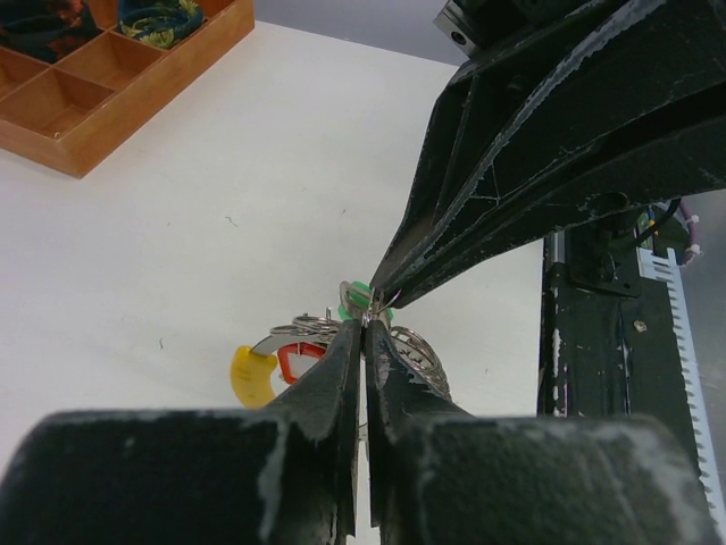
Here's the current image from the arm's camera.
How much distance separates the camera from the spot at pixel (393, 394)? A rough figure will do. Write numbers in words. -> eighty-five millimetres
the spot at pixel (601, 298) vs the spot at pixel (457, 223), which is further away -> the spot at pixel (601, 298)
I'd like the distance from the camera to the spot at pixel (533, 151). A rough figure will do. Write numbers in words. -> one hundred six millimetres
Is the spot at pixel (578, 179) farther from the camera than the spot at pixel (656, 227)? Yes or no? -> no
